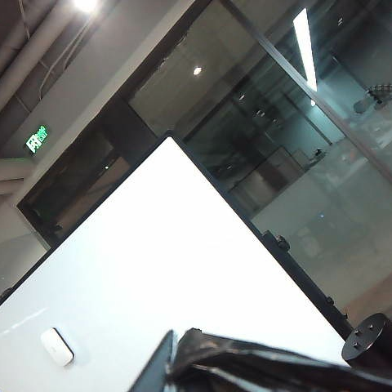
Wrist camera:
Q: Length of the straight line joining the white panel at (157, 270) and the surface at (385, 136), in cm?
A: 220
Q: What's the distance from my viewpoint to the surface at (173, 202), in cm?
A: 110
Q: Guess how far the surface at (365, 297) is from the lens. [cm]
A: 270
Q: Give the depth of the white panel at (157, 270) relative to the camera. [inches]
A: 44
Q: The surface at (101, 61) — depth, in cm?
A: 286
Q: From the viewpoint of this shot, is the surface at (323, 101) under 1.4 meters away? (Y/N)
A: N.
